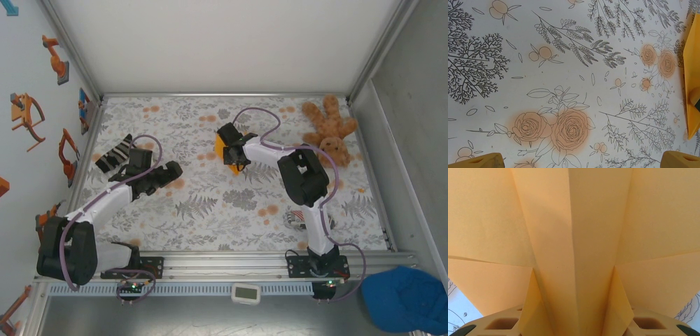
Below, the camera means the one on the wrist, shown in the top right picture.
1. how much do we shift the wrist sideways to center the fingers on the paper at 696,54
right 190 mm
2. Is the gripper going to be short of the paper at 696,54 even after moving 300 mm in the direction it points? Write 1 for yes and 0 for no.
0
